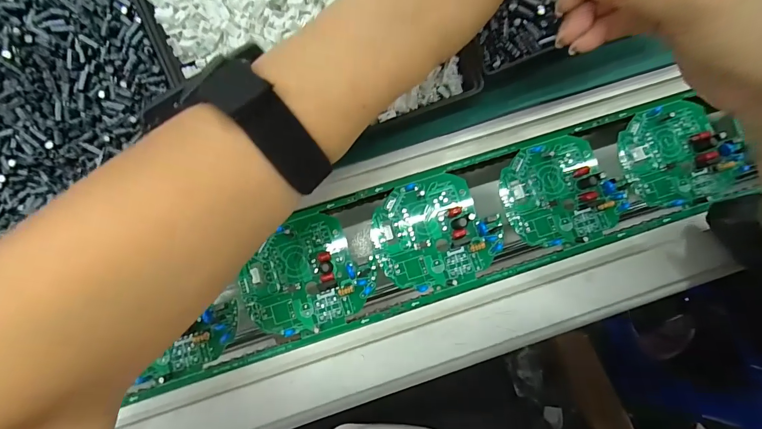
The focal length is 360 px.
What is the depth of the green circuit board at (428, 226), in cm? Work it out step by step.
Opposite edges: (369, 232), (503, 232)
True size: about 10.0 cm
Size in pixels = 503 - 369 = 134 px
Depth = focal length * true size / size in pixels = 360 * 10.0 / 134 = 26.9 cm
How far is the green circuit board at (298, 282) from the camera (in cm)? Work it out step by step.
Opposite edges: (248, 313), (347, 239)
True size: about 9.0 cm
Size in pixels = sqrt((347 - 248)^2 + (313 - 239)^2) = 124 px
Depth = focal length * true size / size in pixels = 360 * 9.0 / 124 = 26.1 cm
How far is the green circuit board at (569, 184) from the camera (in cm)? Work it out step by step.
Opposite edges: (498, 193), (623, 194)
True size: about 9.6 cm
Size in pixels = sqrt((623 - 498)^2 + (194 - 193)^2) = 125 px
Depth = focal length * true size / size in pixels = 360 * 9.6 / 125 = 27.6 cm
